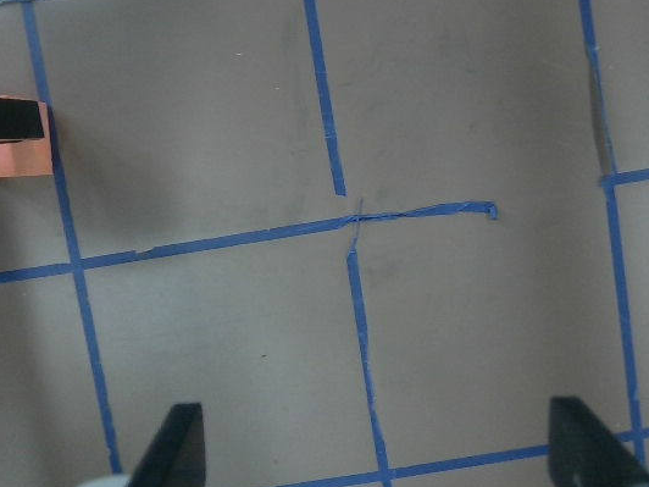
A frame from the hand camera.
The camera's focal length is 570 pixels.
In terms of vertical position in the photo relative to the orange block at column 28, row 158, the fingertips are further down.
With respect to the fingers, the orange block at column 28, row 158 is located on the left.
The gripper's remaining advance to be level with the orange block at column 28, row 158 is 31.6 centimeters.
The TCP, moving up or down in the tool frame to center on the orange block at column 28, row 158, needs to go 6.8 centimeters up.
